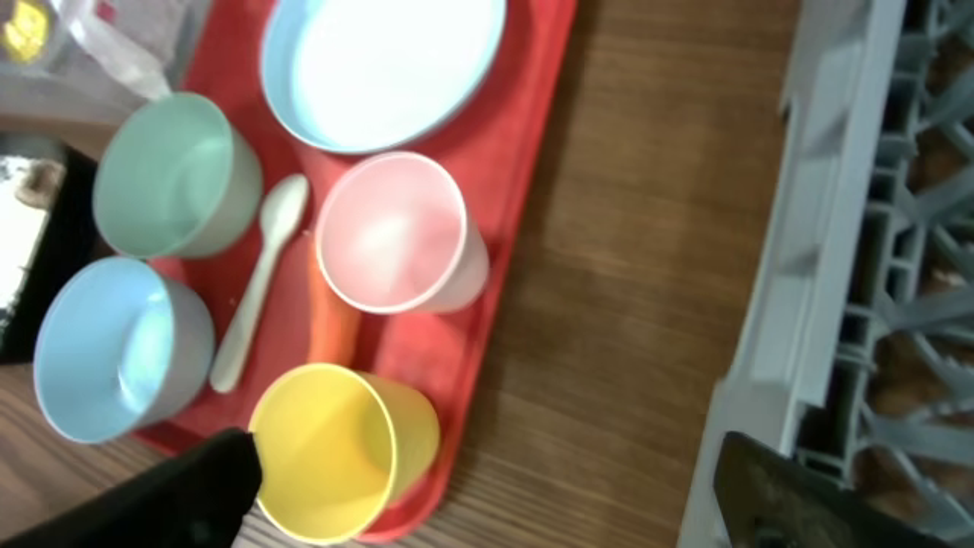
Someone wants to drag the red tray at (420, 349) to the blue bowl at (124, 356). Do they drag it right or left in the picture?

Left.

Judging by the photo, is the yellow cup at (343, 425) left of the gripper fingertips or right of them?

Left.

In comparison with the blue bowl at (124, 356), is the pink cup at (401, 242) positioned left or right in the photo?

Right.

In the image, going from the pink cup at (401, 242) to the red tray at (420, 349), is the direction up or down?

Down.

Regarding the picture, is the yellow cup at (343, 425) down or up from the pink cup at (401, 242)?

Down.

